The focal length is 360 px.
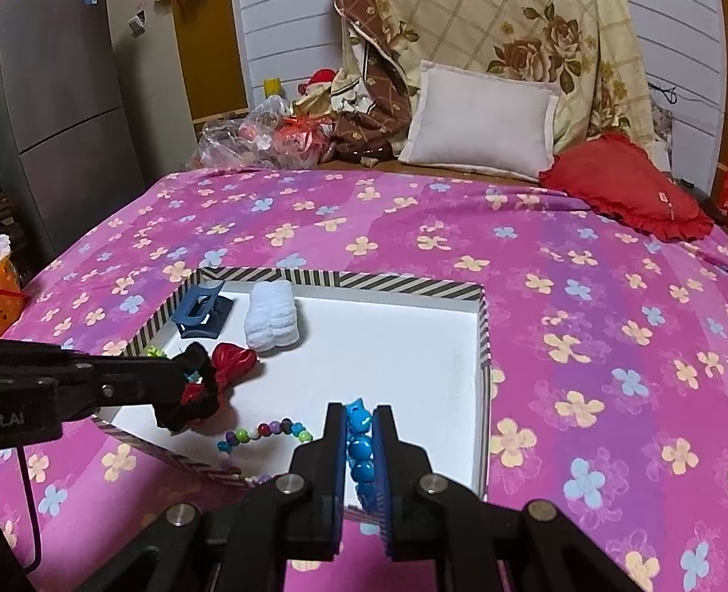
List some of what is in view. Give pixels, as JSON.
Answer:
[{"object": "striped-rim white tray", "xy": [479, 299]}, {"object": "blue bead bracelet", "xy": [361, 448]}, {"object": "multicolour bead string", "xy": [266, 434]}, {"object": "fridge", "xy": [58, 103]}]

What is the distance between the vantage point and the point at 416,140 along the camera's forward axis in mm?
887

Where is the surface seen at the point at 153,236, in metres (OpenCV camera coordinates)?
(-0.413, -0.126, 0.602)

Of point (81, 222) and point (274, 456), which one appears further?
point (81, 222)

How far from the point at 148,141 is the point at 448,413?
1.96 meters

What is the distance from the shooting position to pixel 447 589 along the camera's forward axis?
4.4 cm

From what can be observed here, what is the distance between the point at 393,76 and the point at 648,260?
2.706 feet

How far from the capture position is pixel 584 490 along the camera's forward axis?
18.6cm

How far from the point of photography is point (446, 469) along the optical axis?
0.22 m

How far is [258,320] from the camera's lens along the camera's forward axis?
0.30m

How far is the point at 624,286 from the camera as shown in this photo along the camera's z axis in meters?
0.37

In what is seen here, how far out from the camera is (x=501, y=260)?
0.43 m

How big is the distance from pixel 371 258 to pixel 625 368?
32.6 cm

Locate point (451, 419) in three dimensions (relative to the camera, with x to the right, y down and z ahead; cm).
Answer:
(6.7, 9.3, 25.1)

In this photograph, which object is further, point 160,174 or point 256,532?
point 160,174

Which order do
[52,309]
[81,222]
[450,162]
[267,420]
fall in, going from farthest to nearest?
[81,222], [450,162], [52,309], [267,420]

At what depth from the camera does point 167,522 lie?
5.5cm

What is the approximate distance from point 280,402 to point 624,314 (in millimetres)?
383
